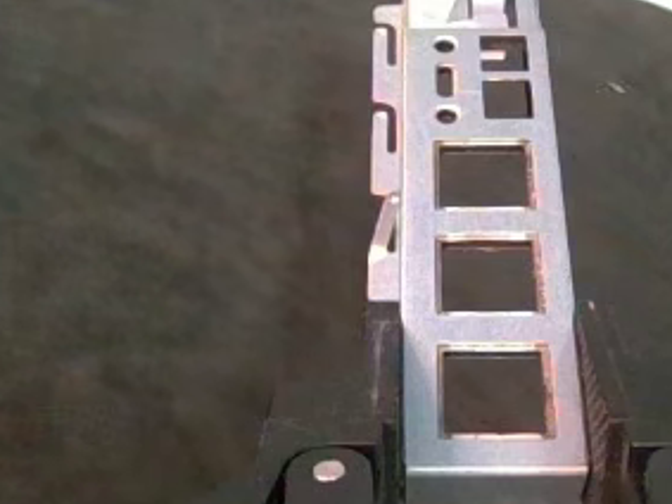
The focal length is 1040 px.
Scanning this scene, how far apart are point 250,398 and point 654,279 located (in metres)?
0.14

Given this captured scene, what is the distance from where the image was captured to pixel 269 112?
264 mm

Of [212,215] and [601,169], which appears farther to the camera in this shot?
[601,169]

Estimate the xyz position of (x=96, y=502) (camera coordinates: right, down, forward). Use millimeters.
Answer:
(-44, 46, 191)

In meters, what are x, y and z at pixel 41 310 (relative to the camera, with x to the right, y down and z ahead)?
(-0.057, 0.012, 0.207)

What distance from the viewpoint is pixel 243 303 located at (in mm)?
230

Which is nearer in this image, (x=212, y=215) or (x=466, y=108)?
(x=466, y=108)

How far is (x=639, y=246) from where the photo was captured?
0.30m

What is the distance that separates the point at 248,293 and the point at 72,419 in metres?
0.05

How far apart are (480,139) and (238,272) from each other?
2.85 inches

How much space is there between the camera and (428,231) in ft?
0.57

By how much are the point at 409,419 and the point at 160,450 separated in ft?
0.22

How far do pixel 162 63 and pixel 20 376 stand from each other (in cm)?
9.1

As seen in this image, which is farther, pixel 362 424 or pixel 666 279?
pixel 666 279

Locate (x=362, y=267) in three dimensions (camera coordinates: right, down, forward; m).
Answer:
(0.007, 0.004, 0.251)

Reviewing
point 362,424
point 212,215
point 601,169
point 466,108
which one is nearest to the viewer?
point 362,424

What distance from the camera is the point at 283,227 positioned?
0.809 feet

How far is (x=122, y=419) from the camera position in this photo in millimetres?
202

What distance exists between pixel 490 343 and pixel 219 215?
0.10m

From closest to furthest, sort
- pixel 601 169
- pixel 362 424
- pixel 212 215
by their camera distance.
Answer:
pixel 362 424 → pixel 212 215 → pixel 601 169

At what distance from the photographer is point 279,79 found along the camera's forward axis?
0.27 metres

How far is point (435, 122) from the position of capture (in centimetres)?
18.7

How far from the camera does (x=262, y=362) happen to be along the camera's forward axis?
0.734ft
